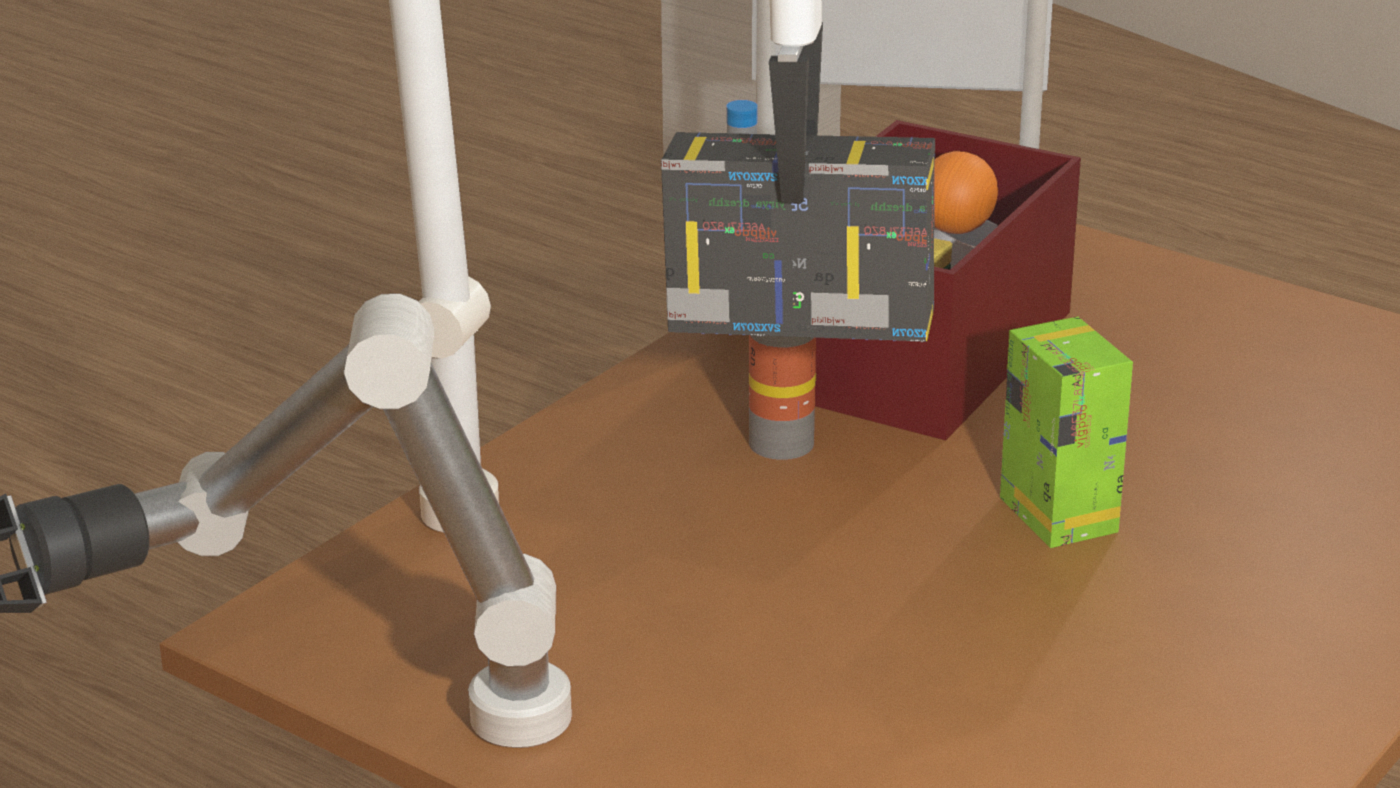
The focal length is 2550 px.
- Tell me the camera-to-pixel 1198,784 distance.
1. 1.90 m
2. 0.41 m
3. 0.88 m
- 1. 1.90 m
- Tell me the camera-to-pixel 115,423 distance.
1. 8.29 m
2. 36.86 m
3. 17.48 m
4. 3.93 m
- 4. 3.93 m
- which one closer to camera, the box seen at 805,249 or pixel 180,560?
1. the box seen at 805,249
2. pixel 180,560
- 1. the box seen at 805,249
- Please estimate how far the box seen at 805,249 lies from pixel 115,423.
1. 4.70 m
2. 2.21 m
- 2. 2.21 m
